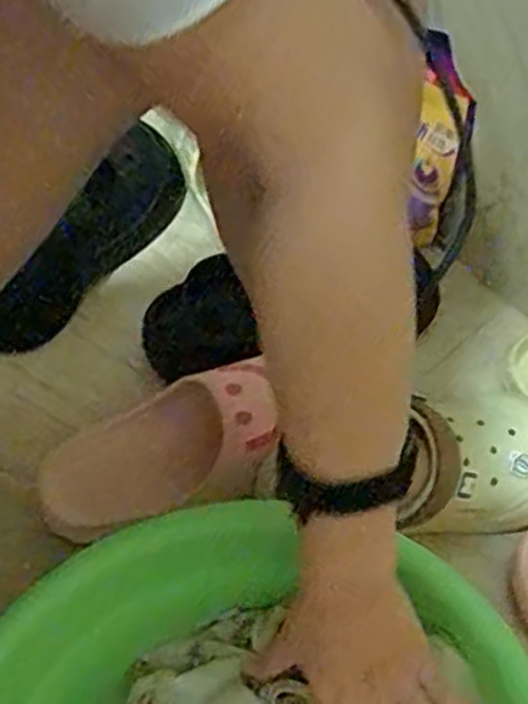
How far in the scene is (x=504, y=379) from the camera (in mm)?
671

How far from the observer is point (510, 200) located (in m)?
0.70

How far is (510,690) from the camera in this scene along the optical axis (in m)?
0.46

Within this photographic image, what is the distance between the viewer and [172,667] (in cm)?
56.9

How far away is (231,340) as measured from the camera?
2.325 feet

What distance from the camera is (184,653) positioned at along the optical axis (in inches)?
22.63

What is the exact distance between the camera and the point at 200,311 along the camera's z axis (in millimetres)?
715

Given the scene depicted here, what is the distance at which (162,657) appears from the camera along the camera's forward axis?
57.6 cm
